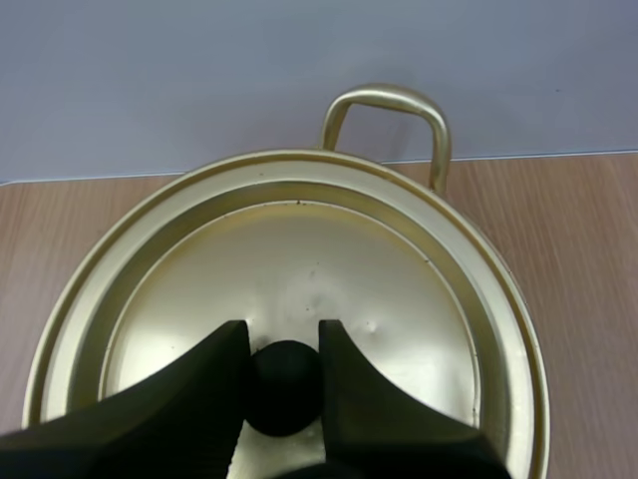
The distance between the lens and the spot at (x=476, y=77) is 16.4 cm.
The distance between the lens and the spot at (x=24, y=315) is 23.7 cm.
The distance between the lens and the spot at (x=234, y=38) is 14.3 cm.
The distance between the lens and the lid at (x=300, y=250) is 14.8 cm.
